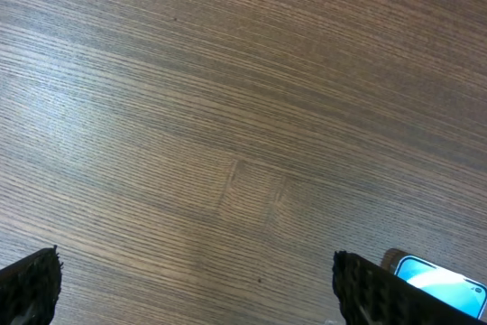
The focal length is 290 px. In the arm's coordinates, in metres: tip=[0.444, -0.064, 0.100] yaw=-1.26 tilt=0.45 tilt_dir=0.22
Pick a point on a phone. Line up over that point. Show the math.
Phone: pixel (443, 283)
Spot straight below the gripper: (193, 210)
Offset right in the image ≈ 0.181 m
Offset up in the image ≈ -0.051 m
Image right, in the arm's axes = (cos(yaw), sin(yaw)) = (cos(-1.26), sin(-1.26)) = (0.306, -0.952)
Image up, in the arm's axes = (-sin(yaw), cos(yaw)) = (0.952, 0.306)
Move = offset right * image right + offset up * image up = 0.181 * (0.306, -0.952) + (-0.051) * (0.952, 0.306) = (0.007, -0.188) m
Target = tip + move = (0.444, -0.064) + (0.007, -0.188) = (0.451, -0.252) m
Length of the move = sqrt(0.007^2 + (-0.188)^2) = 0.188 m
Lined up before the move (within 0.02 m)? 0.188 >= 0.02, so no
